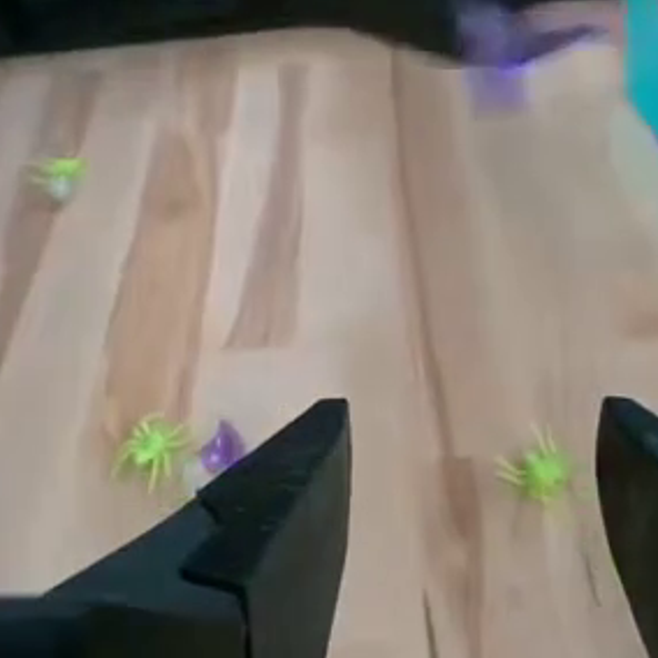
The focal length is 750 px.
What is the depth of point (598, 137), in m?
0.407
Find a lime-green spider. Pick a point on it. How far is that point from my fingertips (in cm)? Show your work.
Where the fingertips would meet: pixel (492, 445), depth ≈ 10.9 cm
Lime-green spider: pixel (540, 473), depth ≈ 27.5 cm
Ahead = object depth - fingertip depth = 27.5 - 10.9 = 16.6 cm
Right of the fingertips ≈ 3.4 cm
Down from the fingertips ≈ 3.9 cm
Straight-line distance = √(ahead² + right² + down²) = √(16.6² + 3.4² + 3.9²) = 17.4 cm
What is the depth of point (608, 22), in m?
0.492
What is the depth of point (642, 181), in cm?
38.1
